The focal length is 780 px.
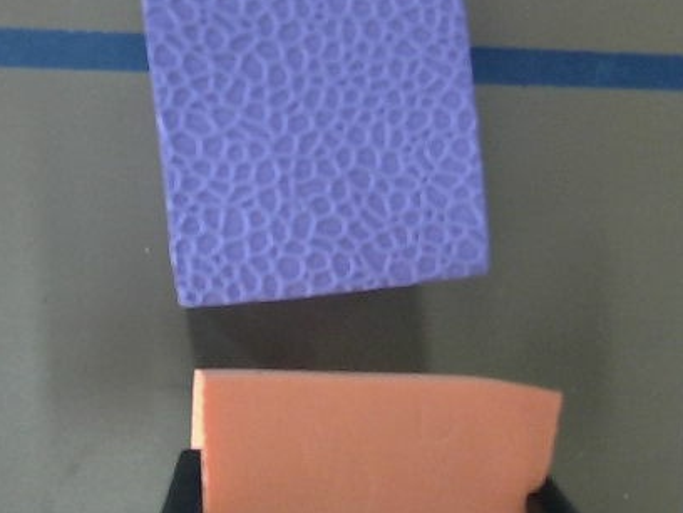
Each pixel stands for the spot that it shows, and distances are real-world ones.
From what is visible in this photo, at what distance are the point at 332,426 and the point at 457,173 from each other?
53 mm

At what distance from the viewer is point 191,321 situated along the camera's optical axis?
20.1cm

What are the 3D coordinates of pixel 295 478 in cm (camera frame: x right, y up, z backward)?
(-0.8, -3.7, -12.7)

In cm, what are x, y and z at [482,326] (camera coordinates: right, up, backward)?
(3.8, -1.9, -21.4)

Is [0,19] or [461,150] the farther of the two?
[0,19]

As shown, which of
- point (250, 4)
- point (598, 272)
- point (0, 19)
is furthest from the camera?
point (598, 272)

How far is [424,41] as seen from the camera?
14.8 cm

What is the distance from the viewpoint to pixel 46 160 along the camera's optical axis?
0.643ft

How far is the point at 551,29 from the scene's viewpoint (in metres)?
0.219

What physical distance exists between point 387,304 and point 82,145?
8.9 cm

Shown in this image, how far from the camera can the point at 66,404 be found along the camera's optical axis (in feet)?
0.641

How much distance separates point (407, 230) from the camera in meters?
0.147

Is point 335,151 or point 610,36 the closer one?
point 335,151

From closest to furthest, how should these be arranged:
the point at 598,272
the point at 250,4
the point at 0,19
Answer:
the point at 250,4, the point at 0,19, the point at 598,272

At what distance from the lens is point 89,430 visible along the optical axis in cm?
19.6

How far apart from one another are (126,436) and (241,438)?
0.082 meters

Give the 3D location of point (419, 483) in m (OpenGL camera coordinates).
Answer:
(0.013, -0.038, -0.130)

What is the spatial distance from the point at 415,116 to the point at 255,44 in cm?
3.2

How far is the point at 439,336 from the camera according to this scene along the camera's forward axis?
21.2 centimetres

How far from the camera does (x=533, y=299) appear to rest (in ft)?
0.710

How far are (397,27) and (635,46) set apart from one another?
104mm

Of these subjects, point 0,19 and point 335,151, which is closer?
point 335,151

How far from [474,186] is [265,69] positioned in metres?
0.044
